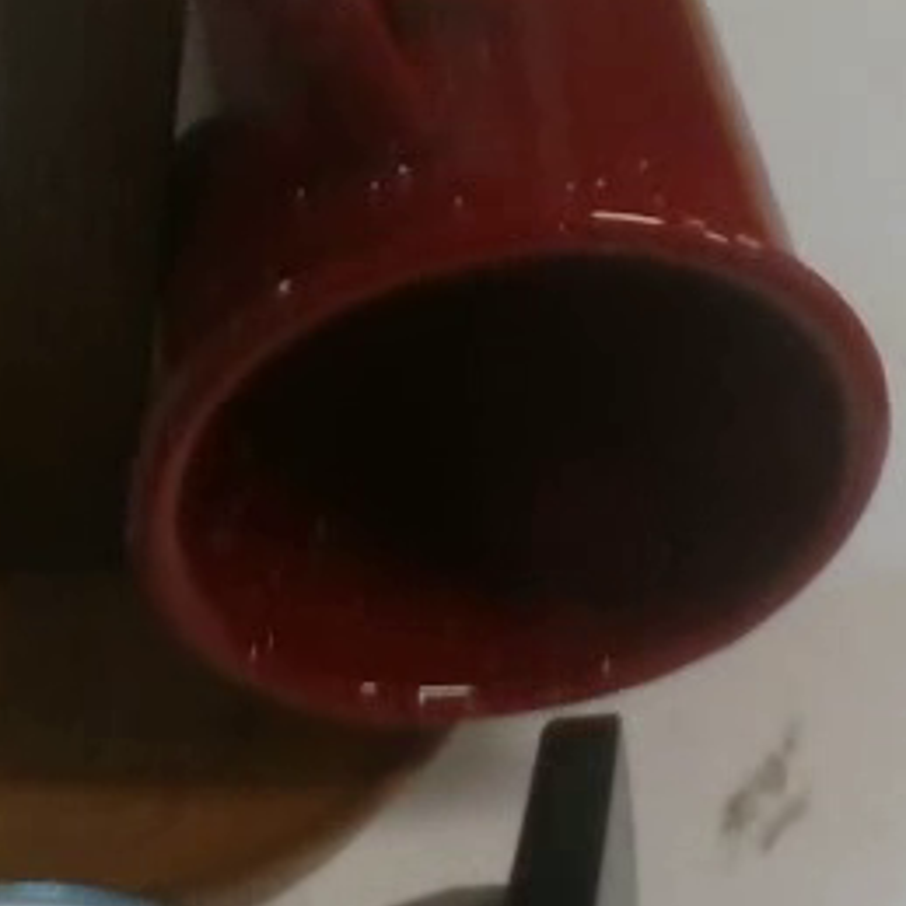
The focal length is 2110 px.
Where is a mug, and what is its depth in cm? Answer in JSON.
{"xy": [515, 418], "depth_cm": 33.3}
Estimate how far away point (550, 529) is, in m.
0.319
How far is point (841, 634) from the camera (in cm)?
38.1
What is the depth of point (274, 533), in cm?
29.8
